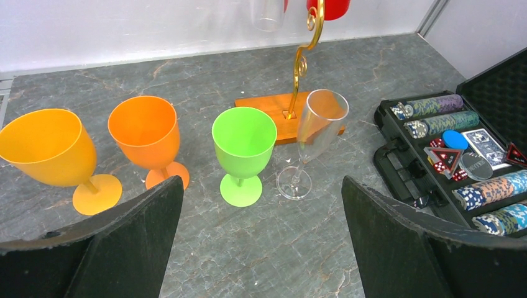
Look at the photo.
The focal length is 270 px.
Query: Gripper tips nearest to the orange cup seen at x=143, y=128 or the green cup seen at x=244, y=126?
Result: The green cup.
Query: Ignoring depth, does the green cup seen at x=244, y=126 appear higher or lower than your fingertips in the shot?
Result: Higher.
